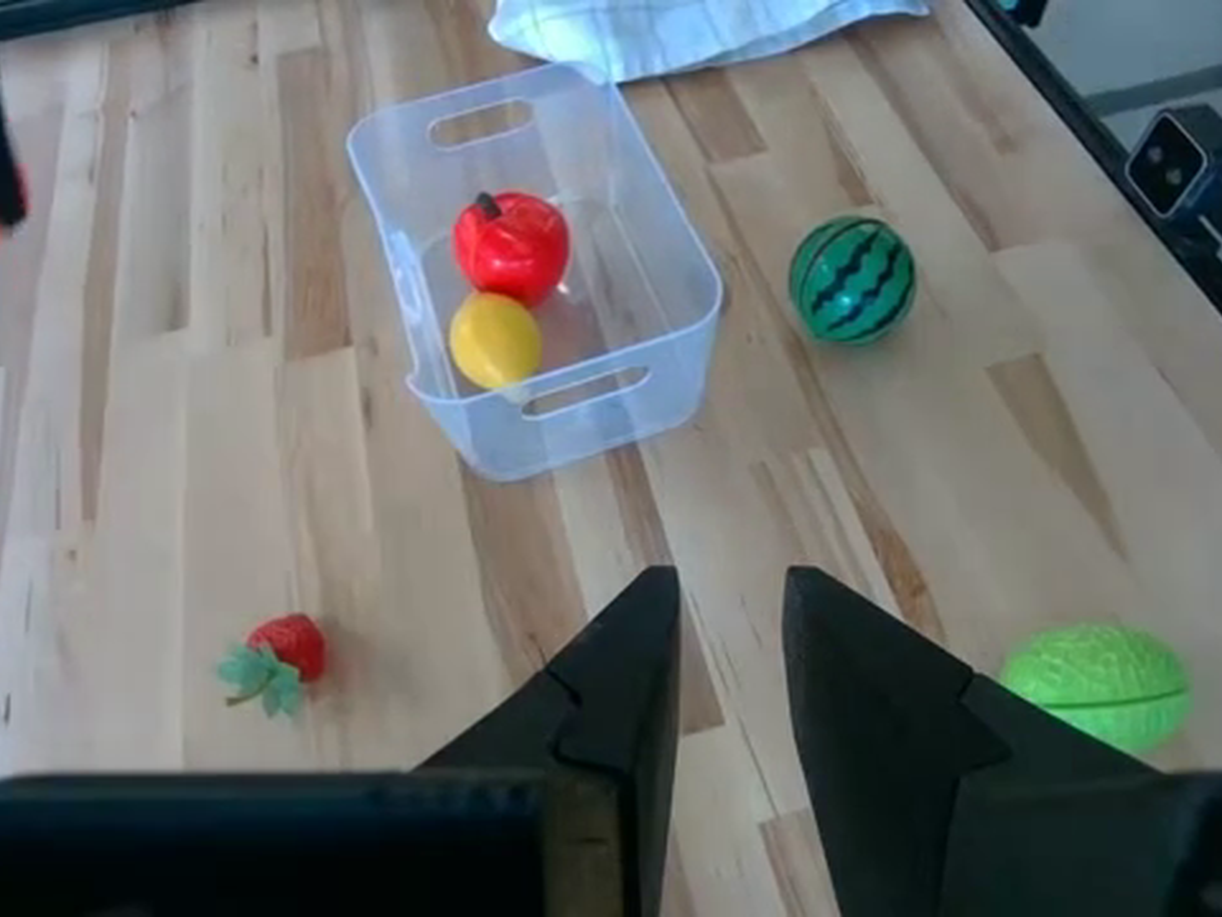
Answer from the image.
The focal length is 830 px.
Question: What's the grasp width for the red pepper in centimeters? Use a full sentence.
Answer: The estimated width of the red pepper is 6 cm.

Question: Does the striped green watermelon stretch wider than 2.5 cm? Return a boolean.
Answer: True

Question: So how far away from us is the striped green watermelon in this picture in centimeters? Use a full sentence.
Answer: From the viewpoint of this photo, the striped green watermelon is 39 cm away.

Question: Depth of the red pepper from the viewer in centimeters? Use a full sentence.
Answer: In camera coordinates, the red pepper has a depth of 41 cm.

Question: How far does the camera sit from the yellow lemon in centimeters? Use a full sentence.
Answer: From where the picture was taken, the yellow lemon is about 39 cm away.

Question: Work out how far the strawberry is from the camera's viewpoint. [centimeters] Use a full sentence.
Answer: From where the picture was taken, the strawberry is about 33 cm away.

